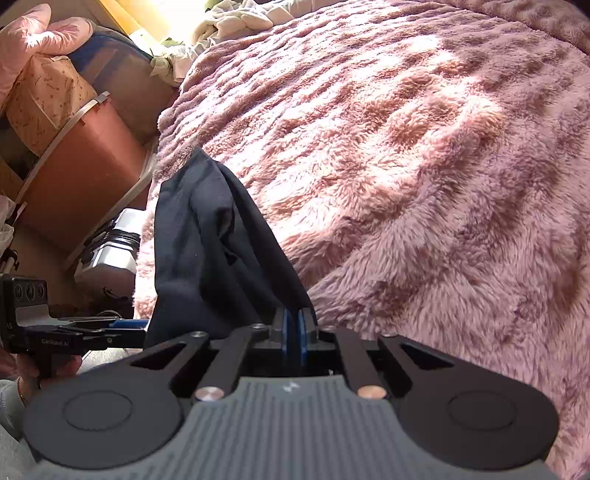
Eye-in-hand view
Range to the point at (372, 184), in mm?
Roughly 225 millimeters.
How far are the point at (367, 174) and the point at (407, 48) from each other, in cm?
Roughly 33.6 centimeters.
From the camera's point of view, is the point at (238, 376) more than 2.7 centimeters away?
Yes.
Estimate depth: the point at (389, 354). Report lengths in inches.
Roughly 2.9 inches.
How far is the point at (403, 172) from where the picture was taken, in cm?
Roughly 21.9 centimeters.
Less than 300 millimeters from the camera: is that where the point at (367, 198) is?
Yes.
